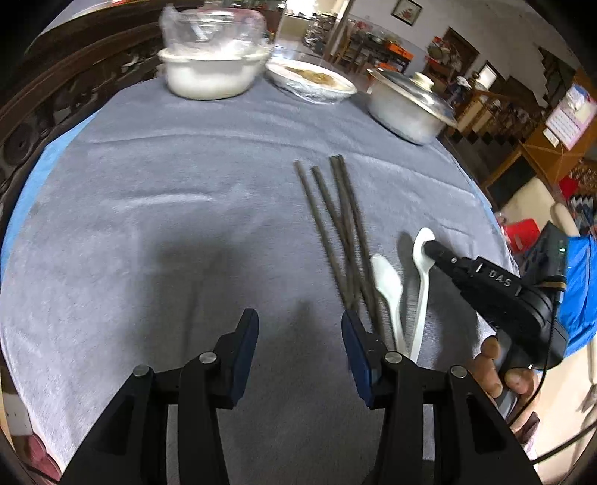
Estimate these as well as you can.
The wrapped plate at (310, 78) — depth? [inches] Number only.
15.1
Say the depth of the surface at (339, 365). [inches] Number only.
6.2
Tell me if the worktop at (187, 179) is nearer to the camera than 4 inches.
Nope
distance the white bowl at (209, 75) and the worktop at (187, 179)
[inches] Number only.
7.5
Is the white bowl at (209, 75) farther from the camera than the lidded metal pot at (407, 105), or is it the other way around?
lidded metal pot
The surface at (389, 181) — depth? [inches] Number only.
11.4
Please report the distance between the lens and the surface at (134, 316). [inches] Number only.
5.1
